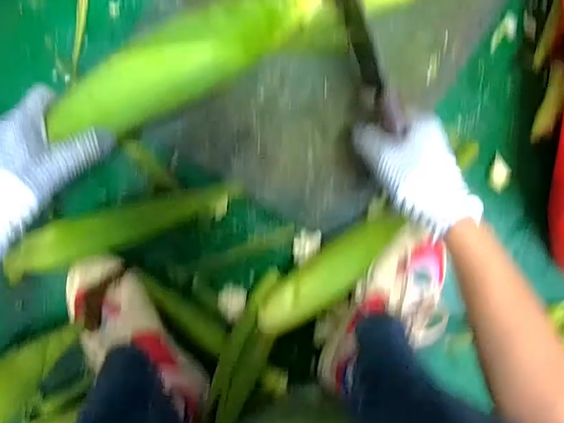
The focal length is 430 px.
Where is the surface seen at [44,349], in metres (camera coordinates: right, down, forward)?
(-0.273, 0.148, 0.417)

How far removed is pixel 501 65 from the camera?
45.4cm

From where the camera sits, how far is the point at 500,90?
462 mm

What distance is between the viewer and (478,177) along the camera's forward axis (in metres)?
0.487

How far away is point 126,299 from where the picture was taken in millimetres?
440

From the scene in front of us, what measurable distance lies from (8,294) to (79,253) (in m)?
0.140

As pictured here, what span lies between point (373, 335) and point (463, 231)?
0.111 metres

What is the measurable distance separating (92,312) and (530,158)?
56.0 cm

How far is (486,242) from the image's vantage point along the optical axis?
30.5 centimetres

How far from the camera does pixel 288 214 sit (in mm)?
453

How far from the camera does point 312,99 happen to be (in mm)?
425

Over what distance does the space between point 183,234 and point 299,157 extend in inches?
5.88

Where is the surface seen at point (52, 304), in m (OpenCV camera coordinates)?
(-0.286, 0.109, 0.471)

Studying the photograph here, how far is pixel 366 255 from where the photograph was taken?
45.3 centimetres

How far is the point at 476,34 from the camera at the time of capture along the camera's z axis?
1.388 ft

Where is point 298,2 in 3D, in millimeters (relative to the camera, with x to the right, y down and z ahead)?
(12, -188, 356)
